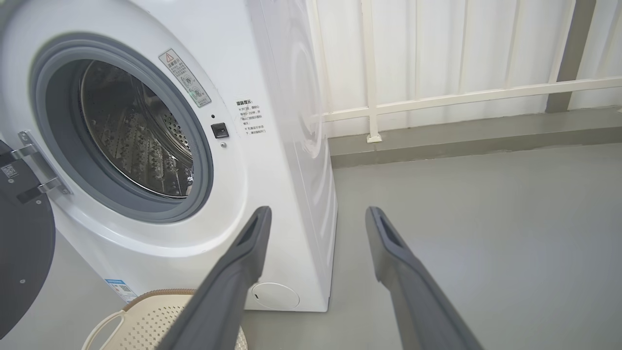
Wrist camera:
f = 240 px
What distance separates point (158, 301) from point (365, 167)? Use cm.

Somewhere around 86.7 cm.

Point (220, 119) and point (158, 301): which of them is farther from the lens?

Point (158, 301) is the farther one.

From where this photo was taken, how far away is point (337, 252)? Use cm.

Approximately 69.0 cm.

